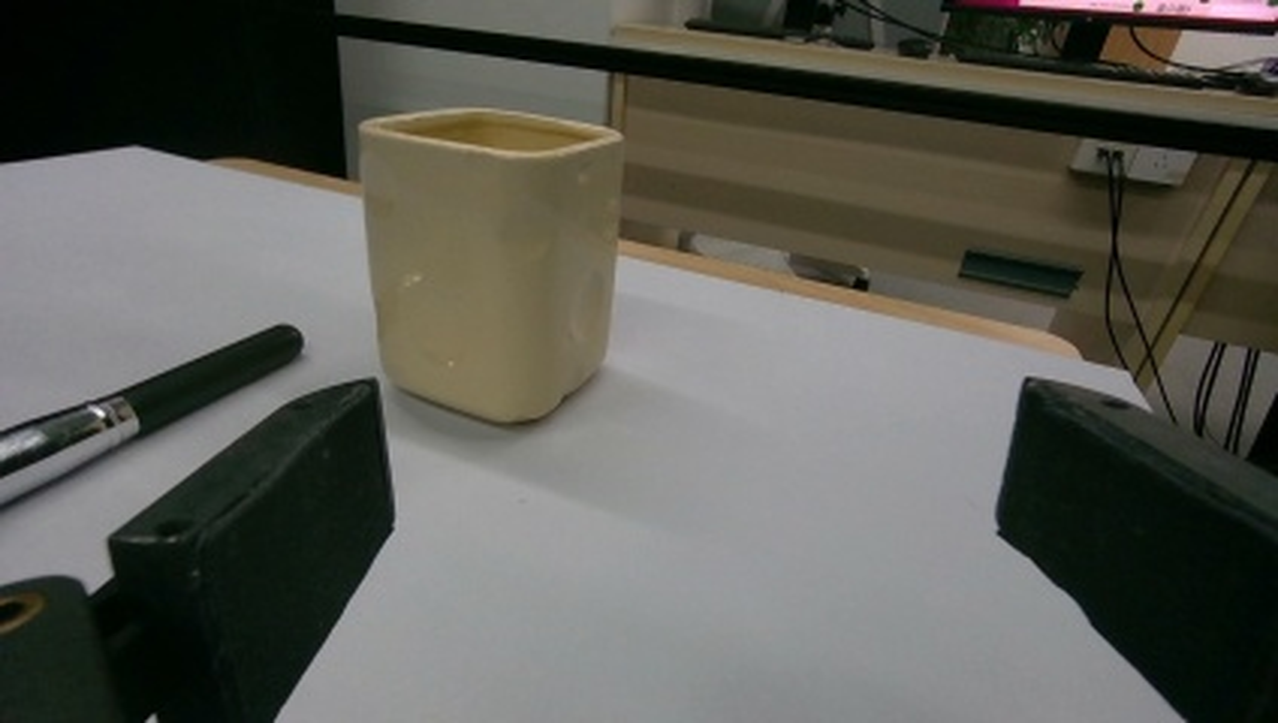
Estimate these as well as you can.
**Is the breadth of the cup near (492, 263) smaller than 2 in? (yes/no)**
No

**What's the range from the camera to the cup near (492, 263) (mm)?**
Roughly 226 mm from the viewpoint.

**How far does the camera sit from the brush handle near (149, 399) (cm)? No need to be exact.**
24 cm or so.

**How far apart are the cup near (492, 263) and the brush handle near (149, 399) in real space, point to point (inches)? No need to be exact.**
Approximately 5 in.

